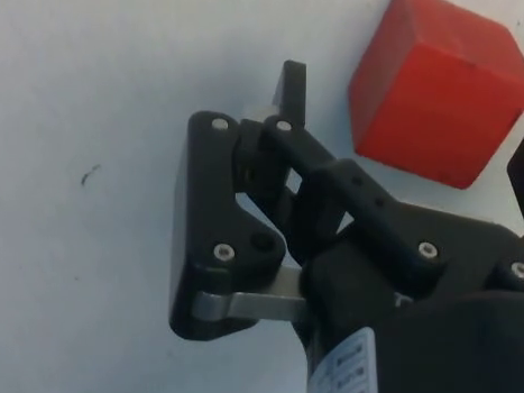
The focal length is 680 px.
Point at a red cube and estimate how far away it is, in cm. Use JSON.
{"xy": [442, 88], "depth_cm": 23.0}
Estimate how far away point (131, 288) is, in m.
0.36
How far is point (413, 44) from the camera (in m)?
0.22
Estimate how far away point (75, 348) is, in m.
0.39
